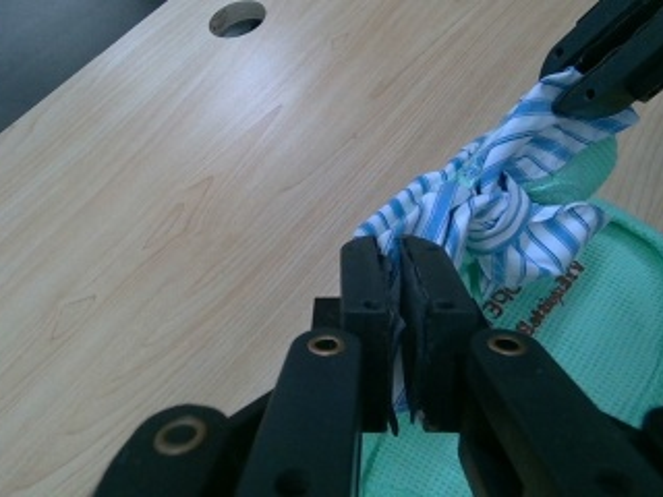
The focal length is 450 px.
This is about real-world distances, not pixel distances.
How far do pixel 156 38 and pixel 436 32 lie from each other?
0.23 meters

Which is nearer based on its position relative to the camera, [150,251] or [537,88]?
[537,88]

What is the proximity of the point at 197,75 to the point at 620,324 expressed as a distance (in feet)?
1.05

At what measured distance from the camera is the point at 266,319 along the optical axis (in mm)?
235

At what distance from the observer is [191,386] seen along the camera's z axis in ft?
0.73

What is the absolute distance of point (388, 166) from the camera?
0.27m

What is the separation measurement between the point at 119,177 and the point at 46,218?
0.174 ft

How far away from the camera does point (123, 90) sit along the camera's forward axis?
35.2cm

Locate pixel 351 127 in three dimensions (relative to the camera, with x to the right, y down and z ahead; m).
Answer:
(0.013, -0.078, 0.291)

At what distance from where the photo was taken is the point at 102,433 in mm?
220

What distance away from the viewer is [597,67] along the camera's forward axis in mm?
133

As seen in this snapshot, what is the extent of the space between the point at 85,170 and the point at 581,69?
0.30 meters

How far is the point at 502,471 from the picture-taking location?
0.208 ft

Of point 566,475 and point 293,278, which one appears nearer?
point 566,475

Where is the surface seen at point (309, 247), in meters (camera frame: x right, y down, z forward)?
(-0.012, -0.001, 0.252)

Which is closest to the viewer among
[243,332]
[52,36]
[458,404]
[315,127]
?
[458,404]

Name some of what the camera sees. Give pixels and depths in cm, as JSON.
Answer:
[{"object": "blue-and-white striped cloth", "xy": [494, 208], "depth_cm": 14.0}]

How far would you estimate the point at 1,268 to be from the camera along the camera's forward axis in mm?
284
